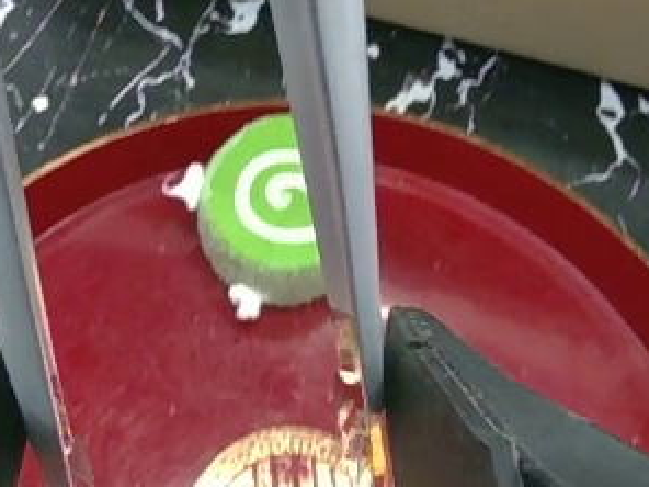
**What's the depth of the point at (481, 363) in this frame in meters? Answer in JSON.**
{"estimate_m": 0.120}

**What's the depth of the point at (86, 306) in this frame in meters? Answer in JSON.**
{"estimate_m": 0.337}

**What's the depth of the point at (150, 126) in this frame in meters? Answer in JSON.**
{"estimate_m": 0.342}

**What's the depth of the point at (36, 363) in this frame in meters? Answer in JSON.**
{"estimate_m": 0.107}

**What's the depth of the point at (117, 130) in this frame in meters? Answer in JSON.**
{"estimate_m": 0.371}

**What's the depth of the point at (325, 424) in this frame in meters? Answer in JSON.**
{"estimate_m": 0.327}

**Give the depth of the point at (490, 384) relative to the camera. [meters] Answer in JSON.**
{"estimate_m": 0.109}

